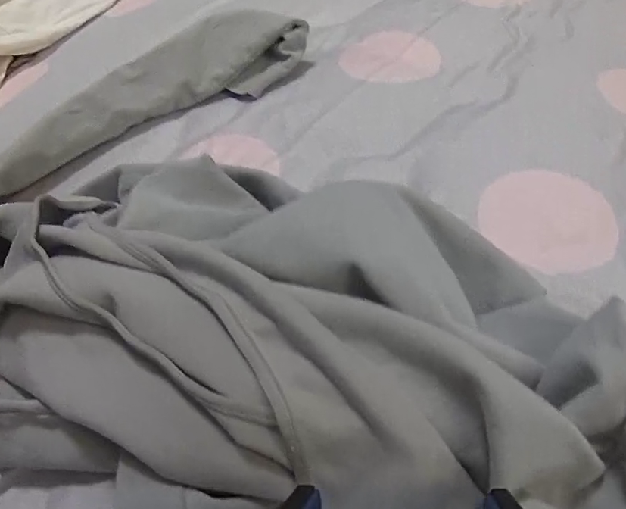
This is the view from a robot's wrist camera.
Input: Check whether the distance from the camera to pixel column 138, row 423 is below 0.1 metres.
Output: no
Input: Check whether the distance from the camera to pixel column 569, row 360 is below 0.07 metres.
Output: no
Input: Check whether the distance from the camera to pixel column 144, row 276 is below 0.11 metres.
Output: no
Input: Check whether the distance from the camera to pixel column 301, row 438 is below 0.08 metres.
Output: no
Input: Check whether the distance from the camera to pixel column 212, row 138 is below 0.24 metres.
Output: no
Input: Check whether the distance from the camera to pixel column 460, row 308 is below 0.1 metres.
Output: no
